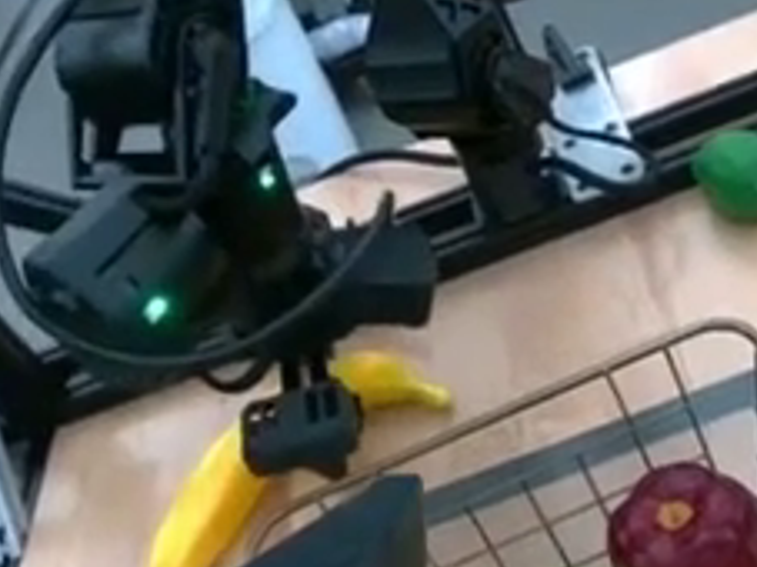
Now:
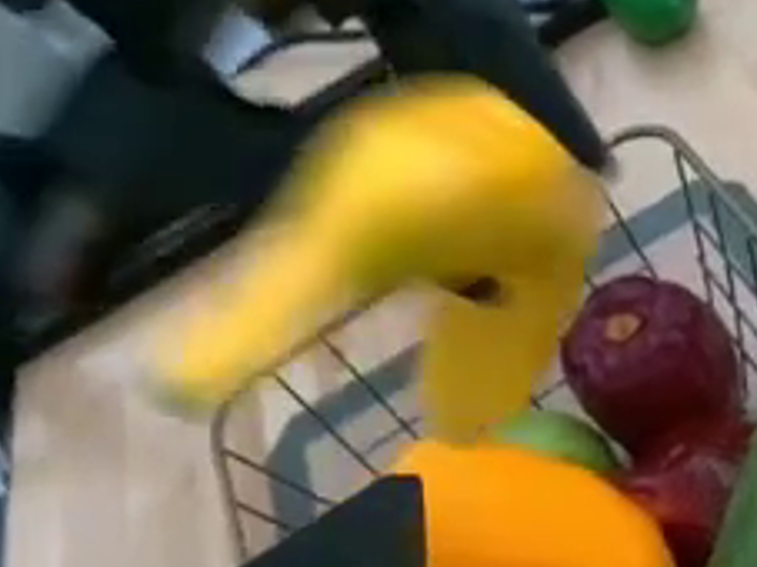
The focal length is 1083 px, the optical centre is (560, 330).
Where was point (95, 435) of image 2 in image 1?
[121, 508]
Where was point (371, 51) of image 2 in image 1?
[460, 179]
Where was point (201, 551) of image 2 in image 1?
out of view
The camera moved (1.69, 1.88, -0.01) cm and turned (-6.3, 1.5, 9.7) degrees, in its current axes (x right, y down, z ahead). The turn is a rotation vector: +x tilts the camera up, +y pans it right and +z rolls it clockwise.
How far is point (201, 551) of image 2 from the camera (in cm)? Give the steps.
Same point in image 1: out of view, so can't triangulate
Estimated depth ≈ 56.8 cm
